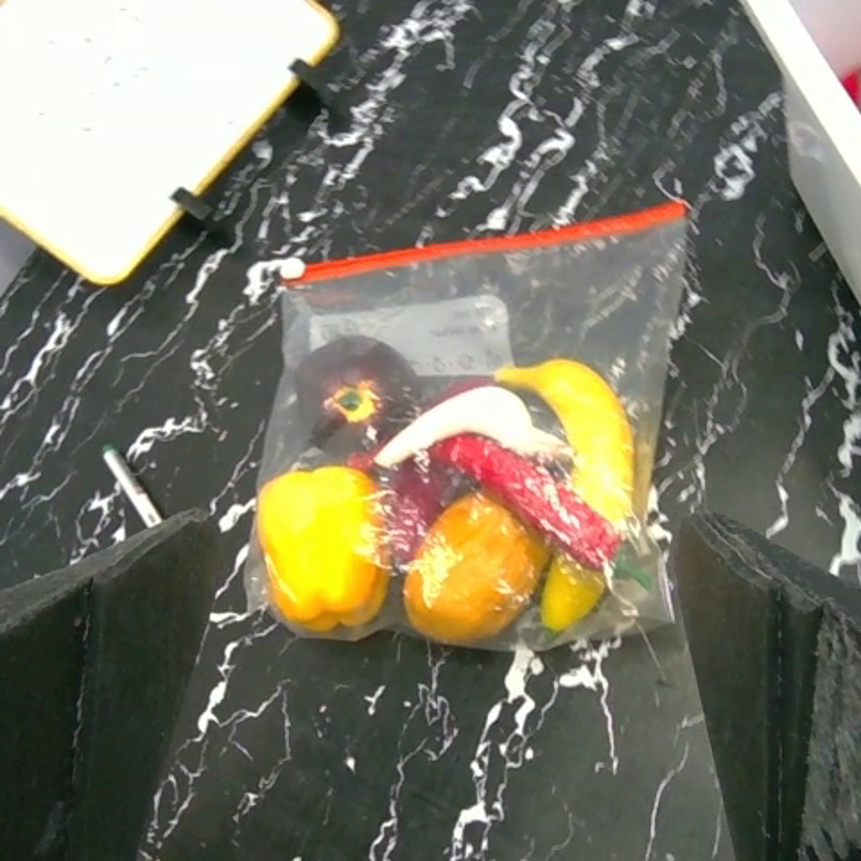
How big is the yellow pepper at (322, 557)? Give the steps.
True size ≈ 8.3 cm
Edges: (310, 470), (333, 628)
Size in pixels = √((333 - 310)² + (628 - 470)²) = 160 px
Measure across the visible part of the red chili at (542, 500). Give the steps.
True size ≈ 9.7 cm
Edges: (456, 436), (613, 553)
Size in pixels = √((613 - 456)² + (553 - 436)²) = 196 px
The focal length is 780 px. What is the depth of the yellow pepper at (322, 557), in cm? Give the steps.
Distance from the camera = focal length × true size / size in pixels = 780 × 8.3 / 160 = 40.5 cm
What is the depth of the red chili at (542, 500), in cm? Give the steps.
Distance from the camera = focal length × true size / size in pixels = 780 × 9.7 / 196 = 38.6 cm
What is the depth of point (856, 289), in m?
0.414
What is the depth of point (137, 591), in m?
0.113
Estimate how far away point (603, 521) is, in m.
0.366
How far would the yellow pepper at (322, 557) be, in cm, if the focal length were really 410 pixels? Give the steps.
Distance from the camera = focal length × true size / size in pixels = 410 × 8.3 / 160 = 21.3 cm
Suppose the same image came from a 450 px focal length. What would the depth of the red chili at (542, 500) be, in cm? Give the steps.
Distance from the camera = focal length × true size / size in pixels = 450 × 9.7 / 196 = 22.3 cm
